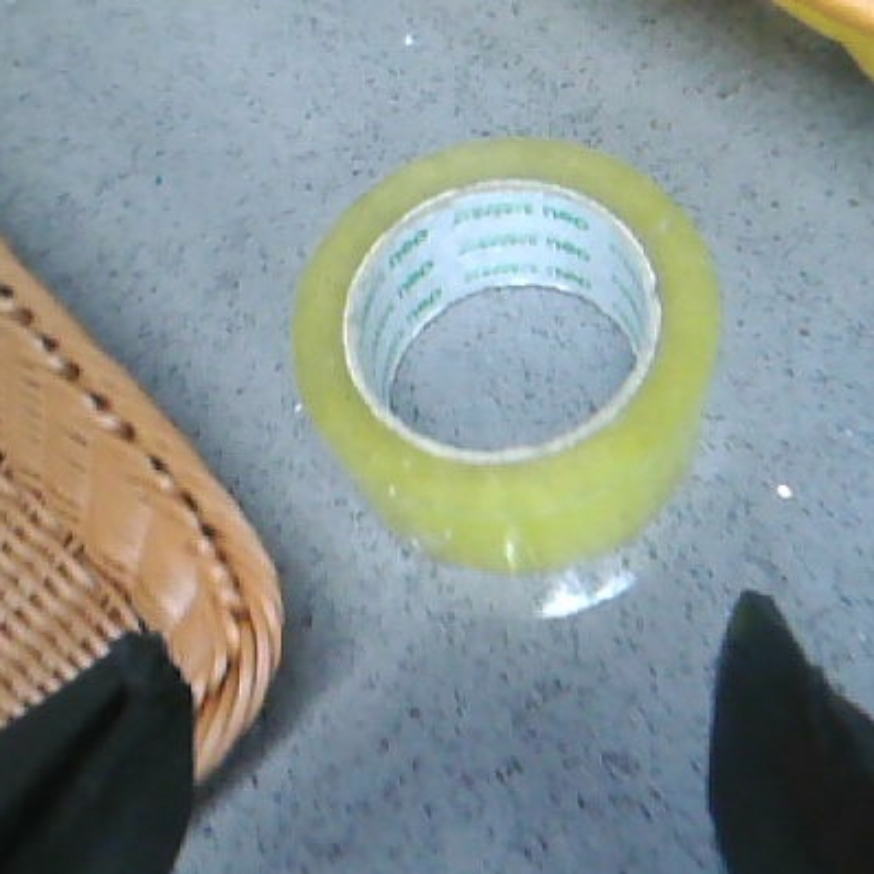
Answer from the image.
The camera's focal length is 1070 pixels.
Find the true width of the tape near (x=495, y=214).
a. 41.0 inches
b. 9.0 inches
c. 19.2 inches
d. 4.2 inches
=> d.
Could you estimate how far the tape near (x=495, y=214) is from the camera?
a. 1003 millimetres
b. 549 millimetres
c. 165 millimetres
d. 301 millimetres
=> d.
